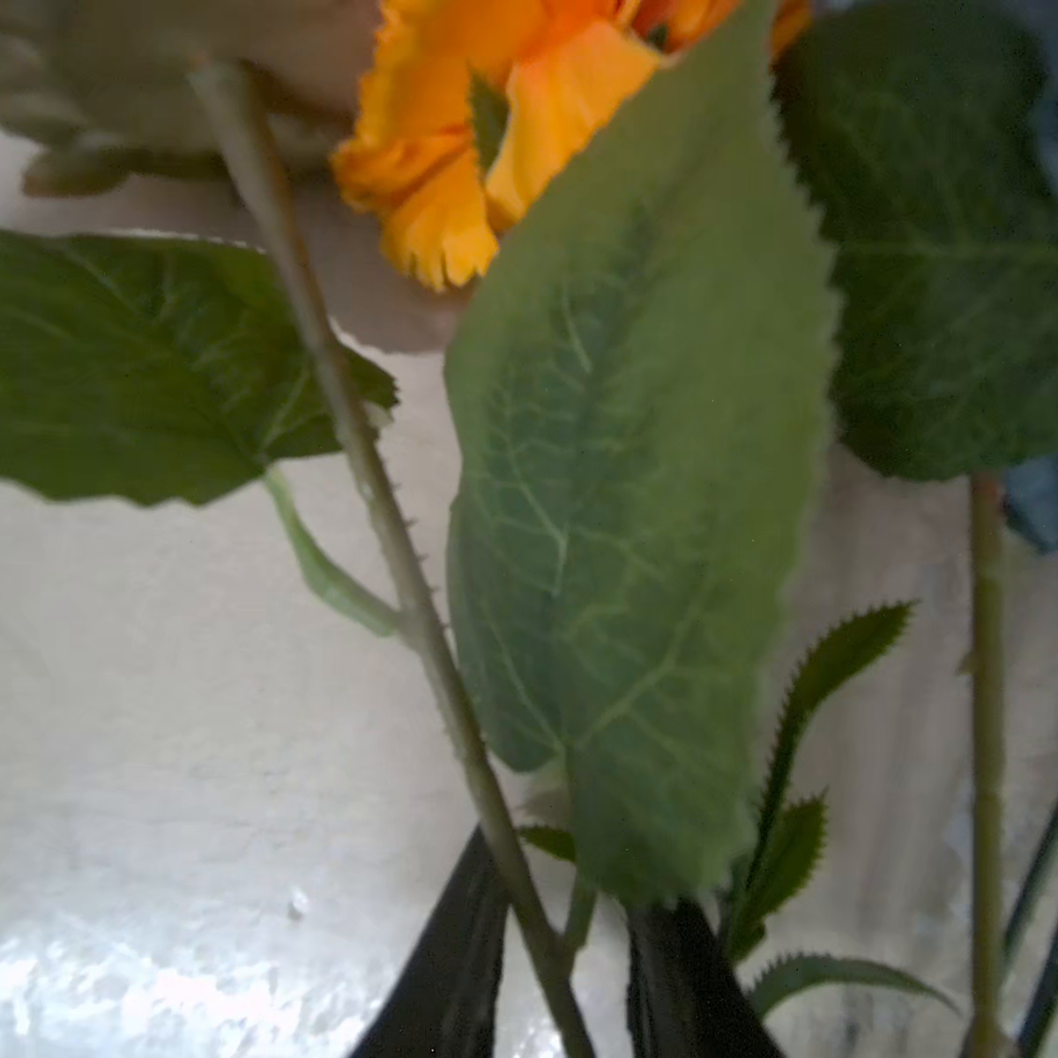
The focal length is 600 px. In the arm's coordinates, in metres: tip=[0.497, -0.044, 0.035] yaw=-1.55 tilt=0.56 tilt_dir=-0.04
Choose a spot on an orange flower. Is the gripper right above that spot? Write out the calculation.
Orange flower: at (568, 56)
Where the gripper would land: (560, 862)
Error right in the image ≈ -0.001 m
Error up in the image ≈ 0.102 m
Image right, in the arm's axes = (cos(yaw), sin(yaw)) = (cos(-1.55), sin(-1.55)) = (0.021, -1.000)
Image up, in the arm's axes = (-sin(yaw), cos(yaw)) = (1.000, 0.021)
Move = error right × image right + error up × image up = -0.001 × (0.021, -1.000) + 0.102 × (1.000, 0.021) = (0.102, 0.003) m
Goal = tip + move = (0.497, -0.044) + (0.102, 0.003) = (0.599, -0.041) m
Length of the move = √(0.102² + 0.003²) = 0.102 m
Lined up (within 0.02 m)? 0.102 ≥ 0.02, so no
